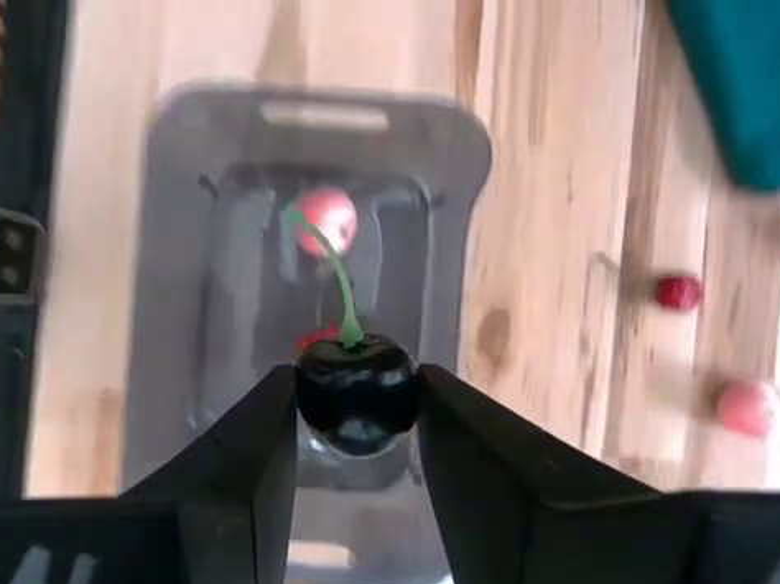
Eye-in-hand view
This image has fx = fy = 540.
<question>Distance, please: fingertips to the dark cherry near [356, 380]. [centimeters]</question>
<answer>1.2 centimeters</answer>
<question>In the approach direction, what's the distance between the fingertips and the pink fruit near [751, 400]?
[A] 14.0 centimeters [B] 22.9 centimeters</question>
<answer>A</answer>
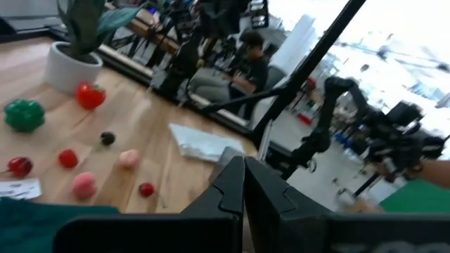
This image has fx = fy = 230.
<question>Distance, please: fingertips to the red cherry near [19, 164].
[A] 56.1 centimeters [B] 17.9 centimeters [C] 10.1 centimeters [D] 31.7 centimeters</question>
<answer>D</answer>
<question>In the approach direction, what's the distance between the fingertips and the dark green cloth near [31, 221]?
[A] 5.8 centimeters [B] 9.3 centimeters [C] 2.2 centimeters [D] 3.6 centimeters</question>
<answer>B</answer>
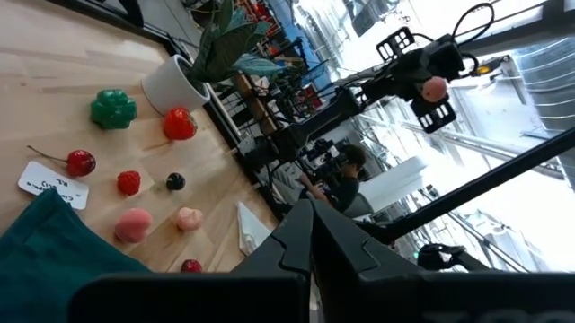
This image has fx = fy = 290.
<question>Distance, please: fingertips to the red cherry near [81, 161].
[A] 26.0 centimeters [B] 57.4 centimeters [C] 38.6 centimeters [D] 85.2 centimeters</question>
<answer>A</answer>
<question>In the approach direction, what's the distance between the fingertips and the white tag near [40, 178]?
[A] 26.5 centimeters [B] 12.4 centimeters</question>
<answer>B</answer>
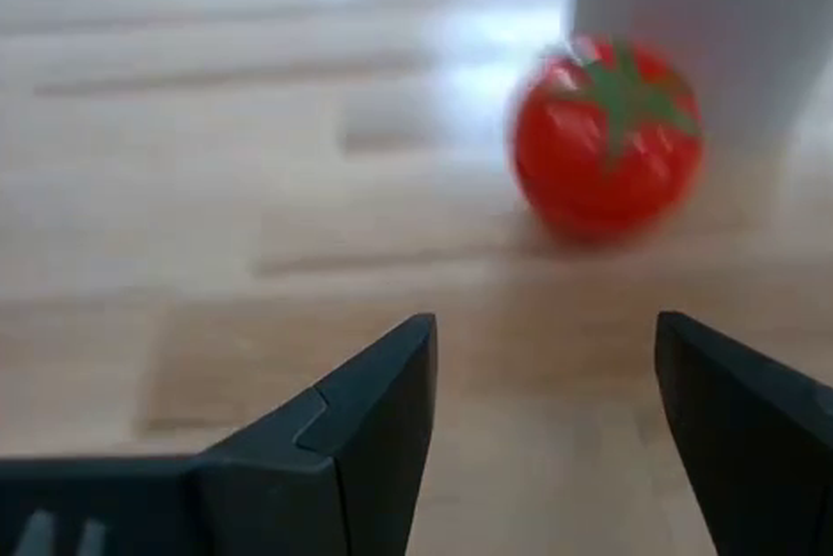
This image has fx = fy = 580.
<question>Distance, please: fingertips to the green star-shaped stalk near [633, 100].
[A] 13.3 centimeters [B] 3.6 centimeters [C] 25.4 centimeters [D] 6.9 centimeters</question>
<answer>D</answer>
